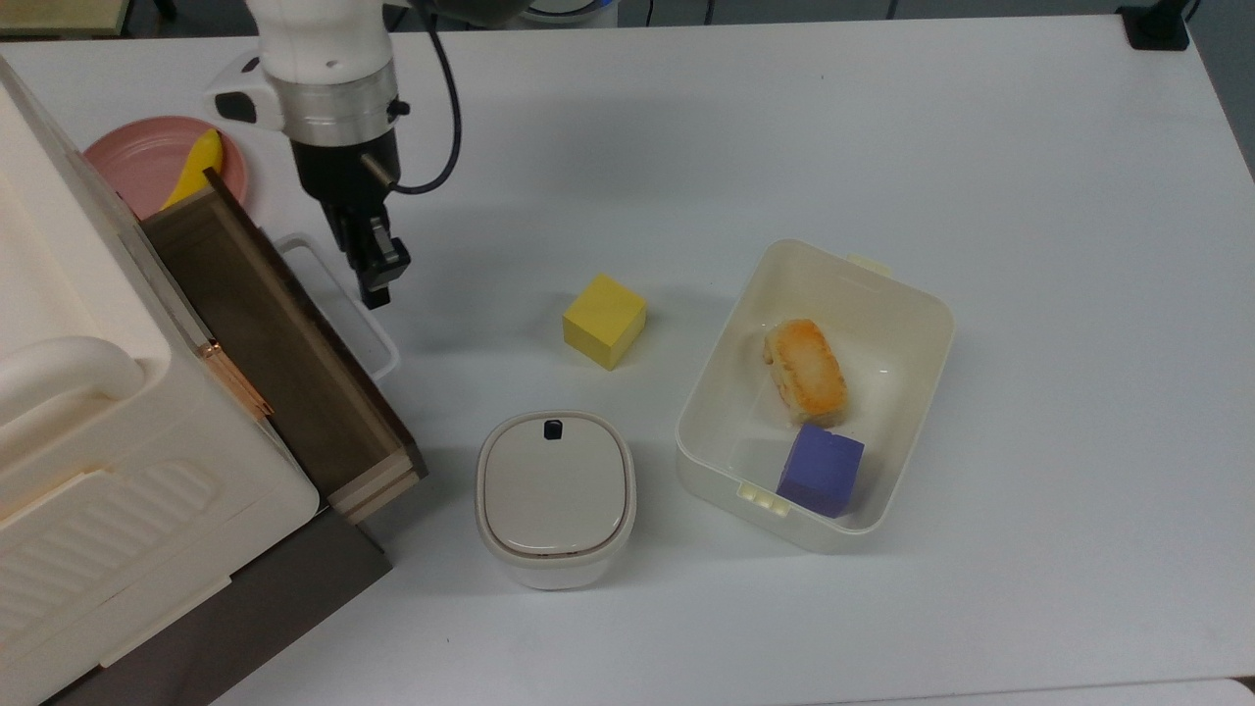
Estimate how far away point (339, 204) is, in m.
0.642
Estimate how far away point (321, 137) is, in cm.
59.4
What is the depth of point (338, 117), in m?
0.584
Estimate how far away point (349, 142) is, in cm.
60.1
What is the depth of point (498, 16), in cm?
60.8
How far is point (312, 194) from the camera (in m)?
0.643
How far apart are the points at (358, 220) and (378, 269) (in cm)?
4.0
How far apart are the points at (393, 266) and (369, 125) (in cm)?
11.4
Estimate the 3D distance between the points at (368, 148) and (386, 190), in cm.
3.8
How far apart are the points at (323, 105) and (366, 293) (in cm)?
20.1
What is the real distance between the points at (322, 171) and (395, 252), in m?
0.081
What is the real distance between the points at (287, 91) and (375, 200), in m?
0.102
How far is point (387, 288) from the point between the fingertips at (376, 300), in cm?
1.9
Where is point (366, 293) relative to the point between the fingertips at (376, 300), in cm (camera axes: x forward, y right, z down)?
-2.2, -0.3, -0.4
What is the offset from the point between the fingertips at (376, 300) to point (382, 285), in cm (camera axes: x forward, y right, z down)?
-2.6, 1.2, -1.1
